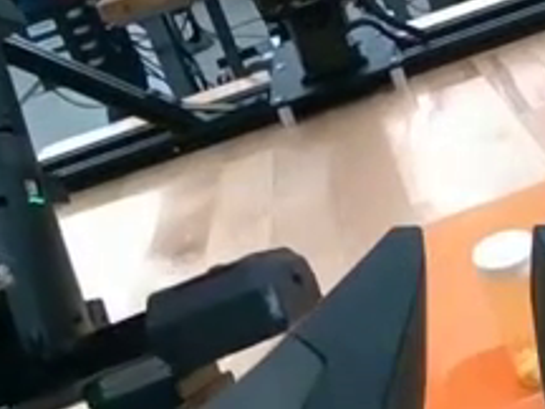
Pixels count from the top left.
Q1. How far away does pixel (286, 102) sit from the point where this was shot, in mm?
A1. Around 751 mm.

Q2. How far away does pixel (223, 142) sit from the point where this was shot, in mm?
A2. Around 774 mm.

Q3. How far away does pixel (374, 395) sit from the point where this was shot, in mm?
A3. Around 64 mm.

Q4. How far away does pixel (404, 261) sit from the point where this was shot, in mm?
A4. Around 90 mm.

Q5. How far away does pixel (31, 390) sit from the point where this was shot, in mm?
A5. Around 237 mm.

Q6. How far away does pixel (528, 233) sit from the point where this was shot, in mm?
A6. Around 331 mm.

